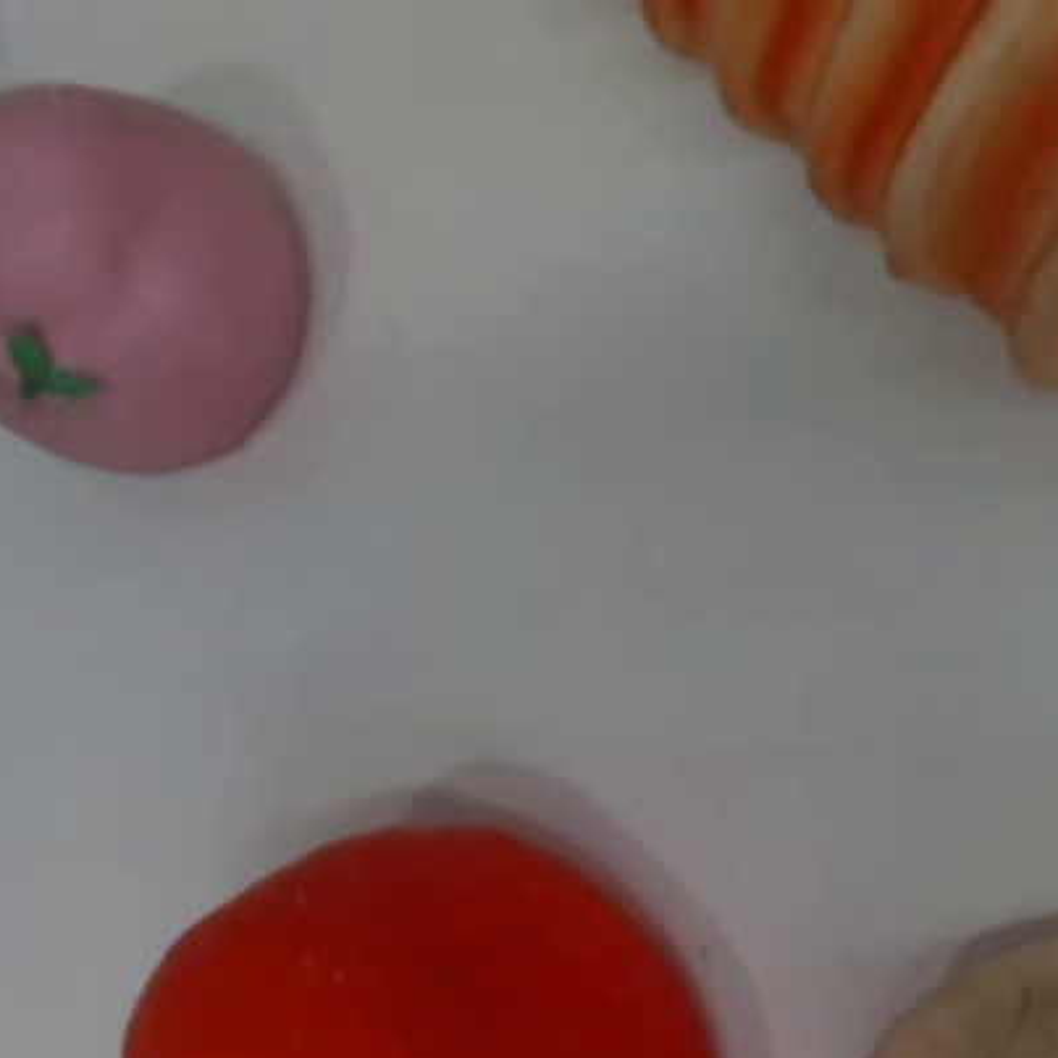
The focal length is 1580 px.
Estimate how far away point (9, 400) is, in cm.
25.9
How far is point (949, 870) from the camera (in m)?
0.222
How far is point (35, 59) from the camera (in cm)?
30.6
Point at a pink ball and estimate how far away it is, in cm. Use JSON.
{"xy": [108, 274], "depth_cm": 24.3}
